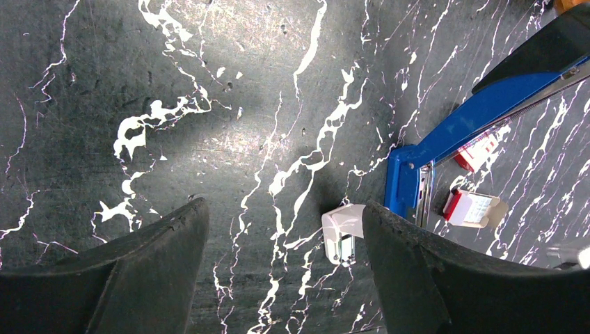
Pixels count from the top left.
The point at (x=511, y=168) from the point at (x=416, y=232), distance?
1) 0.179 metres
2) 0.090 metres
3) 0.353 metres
3
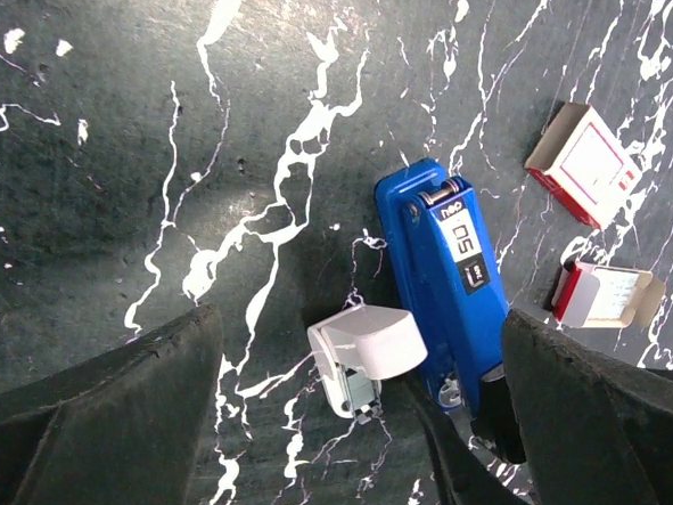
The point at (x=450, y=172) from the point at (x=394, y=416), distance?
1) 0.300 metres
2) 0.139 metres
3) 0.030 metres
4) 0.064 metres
2
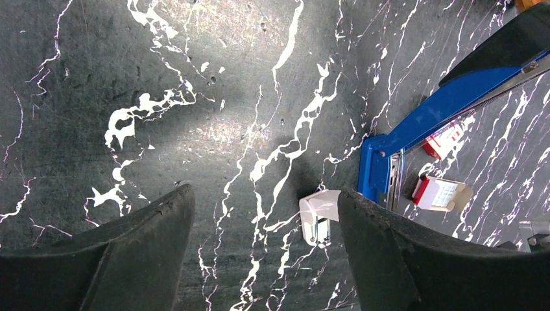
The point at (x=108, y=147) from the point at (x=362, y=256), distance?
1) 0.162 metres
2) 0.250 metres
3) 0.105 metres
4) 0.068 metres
1
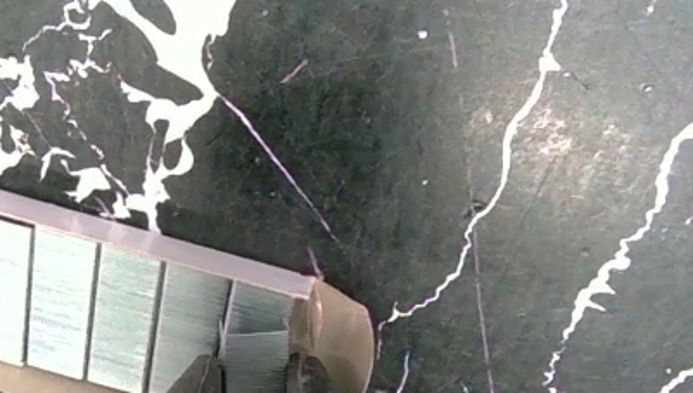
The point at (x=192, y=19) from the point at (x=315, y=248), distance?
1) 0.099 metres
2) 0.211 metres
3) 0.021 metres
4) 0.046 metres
4
